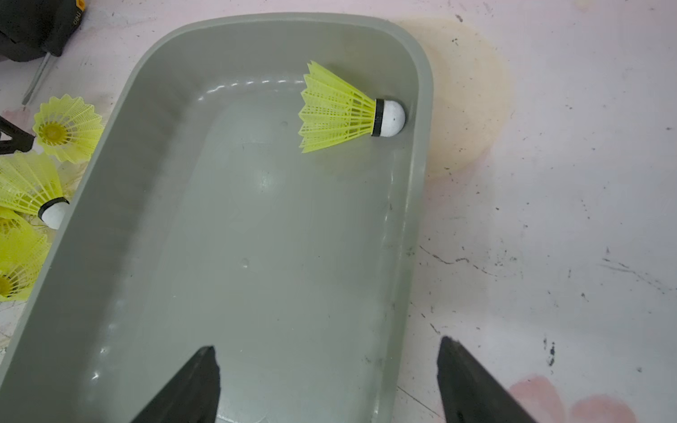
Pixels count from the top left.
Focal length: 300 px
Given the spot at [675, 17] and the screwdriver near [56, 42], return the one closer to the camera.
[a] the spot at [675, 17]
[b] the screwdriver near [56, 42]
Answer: a
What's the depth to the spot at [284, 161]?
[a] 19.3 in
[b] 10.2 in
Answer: b
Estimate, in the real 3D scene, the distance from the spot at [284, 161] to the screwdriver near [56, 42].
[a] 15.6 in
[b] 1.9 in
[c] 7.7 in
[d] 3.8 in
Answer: a
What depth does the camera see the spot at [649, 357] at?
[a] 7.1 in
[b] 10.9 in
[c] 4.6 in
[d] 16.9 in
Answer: a
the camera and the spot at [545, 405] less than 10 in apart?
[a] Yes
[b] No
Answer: a
